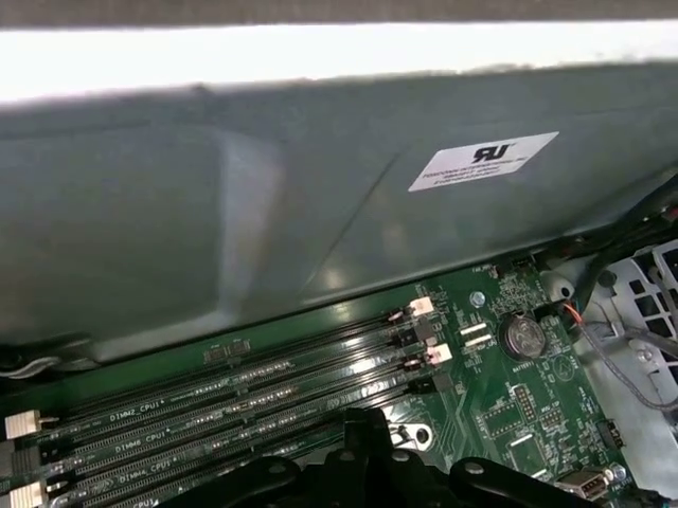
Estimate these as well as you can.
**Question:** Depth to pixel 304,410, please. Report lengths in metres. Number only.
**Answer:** 0.163

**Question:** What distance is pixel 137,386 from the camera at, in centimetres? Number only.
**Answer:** 15.0

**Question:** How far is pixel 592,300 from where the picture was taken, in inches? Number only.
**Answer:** 9.8

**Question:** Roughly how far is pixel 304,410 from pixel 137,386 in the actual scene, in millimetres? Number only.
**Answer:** 62

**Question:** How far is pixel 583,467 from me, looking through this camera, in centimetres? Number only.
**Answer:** 18.9

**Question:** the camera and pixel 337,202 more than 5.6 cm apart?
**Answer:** yes

